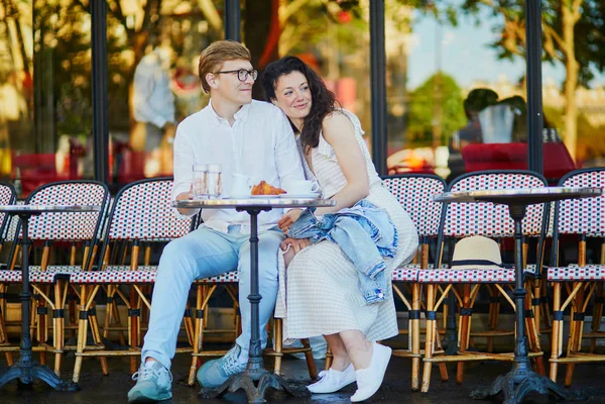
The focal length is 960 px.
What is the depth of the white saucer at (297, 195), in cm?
396.7
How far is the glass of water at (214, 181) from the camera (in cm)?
401.6
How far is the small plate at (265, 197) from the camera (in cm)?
393.3
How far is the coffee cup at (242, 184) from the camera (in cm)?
402.0
